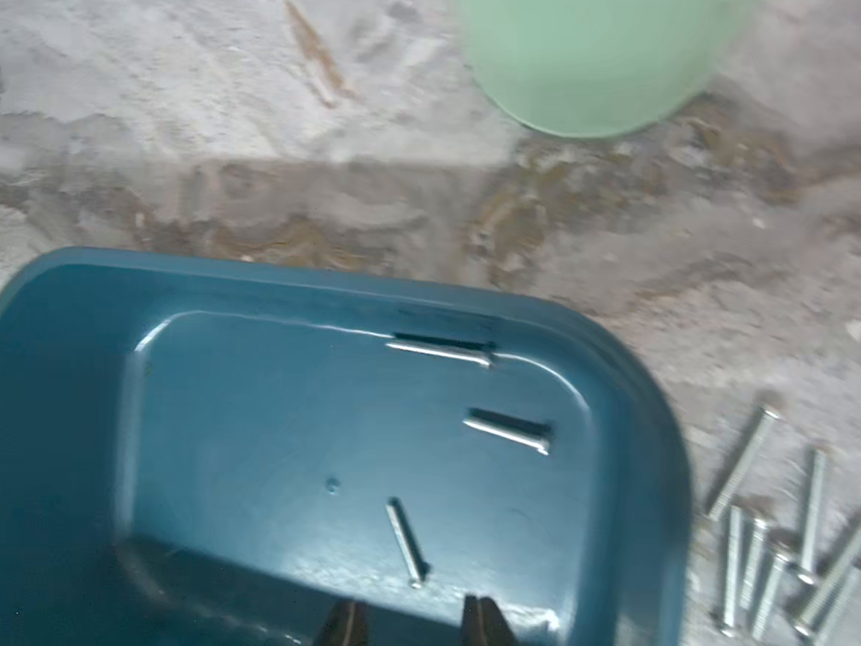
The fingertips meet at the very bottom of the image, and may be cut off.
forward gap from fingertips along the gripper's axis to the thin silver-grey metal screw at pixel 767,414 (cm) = 8.4
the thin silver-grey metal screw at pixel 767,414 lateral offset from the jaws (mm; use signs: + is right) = +122
